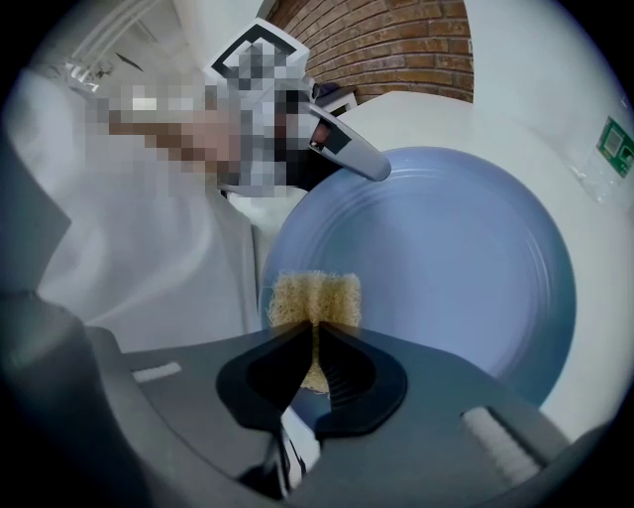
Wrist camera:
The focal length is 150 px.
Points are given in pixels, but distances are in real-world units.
(1) What distance separates pixel (363, 123) from pixel (331, 200)? Round it. Tell me briefly.
Solution: Roughly 25 cm in a straight line.
(2) Check whether the camera can see a sponge. True or false?
Solution: True
(3) Let me know whether pixel (347, 160) is farther from the camera than 20 cm. True or false?
Solution: False
(4) Point to a plate.
Solution: (436, 247)
